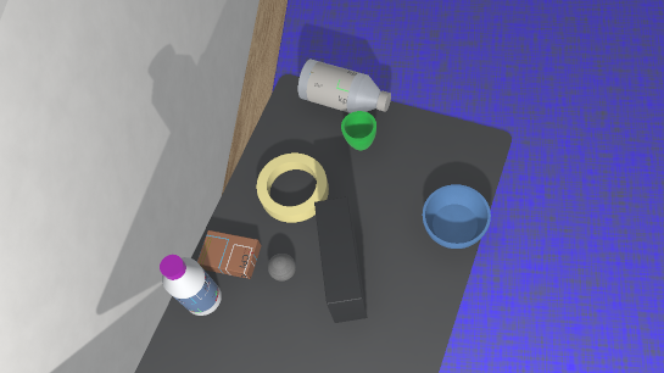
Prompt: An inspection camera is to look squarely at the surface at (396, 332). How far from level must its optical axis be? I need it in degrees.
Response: ~90°

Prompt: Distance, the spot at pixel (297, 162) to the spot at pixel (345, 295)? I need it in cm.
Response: ~26.1 centimetres

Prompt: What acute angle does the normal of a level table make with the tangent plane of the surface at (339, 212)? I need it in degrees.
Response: ~90°

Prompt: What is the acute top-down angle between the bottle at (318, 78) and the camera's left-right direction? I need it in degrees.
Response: ~23°

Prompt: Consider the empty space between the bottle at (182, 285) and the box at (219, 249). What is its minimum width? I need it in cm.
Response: ~1.4 centimetres

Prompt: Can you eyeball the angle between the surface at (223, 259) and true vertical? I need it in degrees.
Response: ~90°

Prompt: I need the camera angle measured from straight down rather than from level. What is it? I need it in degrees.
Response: ~28°

